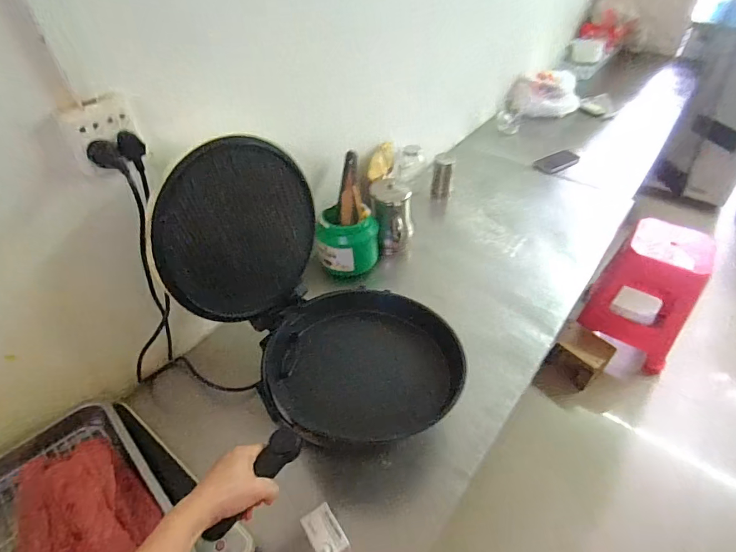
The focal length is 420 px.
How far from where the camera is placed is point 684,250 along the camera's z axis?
1554mm

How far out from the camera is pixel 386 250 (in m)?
1.116

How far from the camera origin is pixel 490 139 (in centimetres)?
163.4

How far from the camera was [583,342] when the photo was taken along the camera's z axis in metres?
1.672

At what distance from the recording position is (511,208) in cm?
121.2

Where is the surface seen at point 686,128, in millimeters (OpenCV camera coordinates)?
(1708, -787, 2180)

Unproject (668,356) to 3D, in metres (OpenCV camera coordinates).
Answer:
(1.303, 0.350, 1.738)

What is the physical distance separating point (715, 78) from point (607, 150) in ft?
3.466

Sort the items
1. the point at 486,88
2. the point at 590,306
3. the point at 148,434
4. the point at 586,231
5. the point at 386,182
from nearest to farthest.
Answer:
the point at 148,434 < the point at 386,182 < the point at 586,231 < the point at 486,88 < the point at 590,306

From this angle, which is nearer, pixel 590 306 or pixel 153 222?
pixel 153 222

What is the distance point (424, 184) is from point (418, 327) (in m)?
0.691

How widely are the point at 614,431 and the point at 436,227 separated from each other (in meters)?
1.107

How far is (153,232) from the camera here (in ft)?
2.015

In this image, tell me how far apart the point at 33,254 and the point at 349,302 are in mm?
481

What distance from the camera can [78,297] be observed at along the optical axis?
27.43 inches

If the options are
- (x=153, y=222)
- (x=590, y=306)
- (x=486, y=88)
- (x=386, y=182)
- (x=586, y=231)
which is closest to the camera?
(x=153, y=222)

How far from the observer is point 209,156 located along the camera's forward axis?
653 millimetres

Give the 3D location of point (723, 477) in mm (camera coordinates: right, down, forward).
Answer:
(1416, 802, 1575)

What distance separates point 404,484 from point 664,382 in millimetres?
1611

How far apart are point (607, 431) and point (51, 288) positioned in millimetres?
1828

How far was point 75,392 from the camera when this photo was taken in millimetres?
746

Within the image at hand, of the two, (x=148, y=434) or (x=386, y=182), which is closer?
(x=148, y=434)

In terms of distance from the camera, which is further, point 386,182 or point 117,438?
point 386,182
